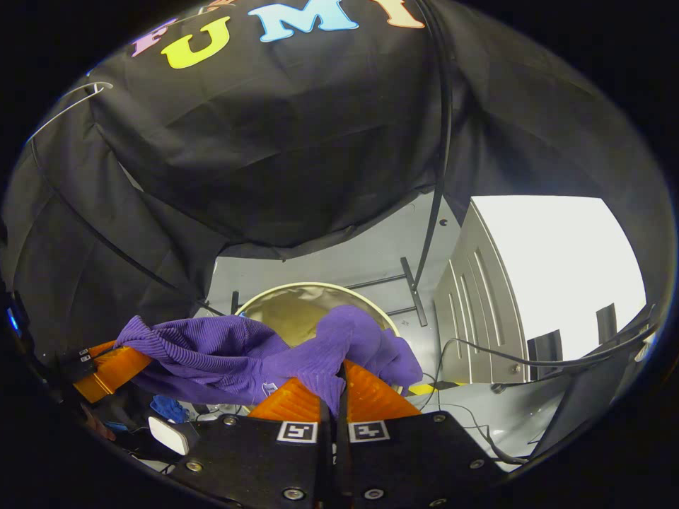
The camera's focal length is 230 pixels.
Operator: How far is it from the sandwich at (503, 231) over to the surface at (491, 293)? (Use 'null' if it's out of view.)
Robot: null
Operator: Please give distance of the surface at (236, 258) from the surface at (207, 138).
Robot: 62.6 cm
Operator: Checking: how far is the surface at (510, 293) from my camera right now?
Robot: 24.2 cm
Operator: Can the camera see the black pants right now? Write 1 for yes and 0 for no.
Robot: 0
